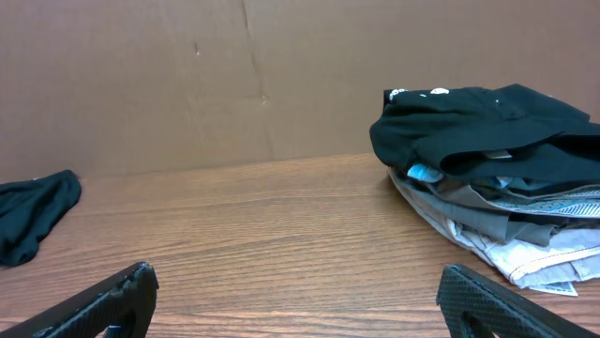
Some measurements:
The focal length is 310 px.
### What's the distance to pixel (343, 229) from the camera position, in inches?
16.2 in

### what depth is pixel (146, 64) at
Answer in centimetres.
56.5 cm

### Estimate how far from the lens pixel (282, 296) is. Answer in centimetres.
32.2 cm

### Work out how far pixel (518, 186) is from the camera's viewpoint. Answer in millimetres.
267 mm

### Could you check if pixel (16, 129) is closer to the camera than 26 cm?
nope

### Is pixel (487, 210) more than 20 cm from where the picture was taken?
yep

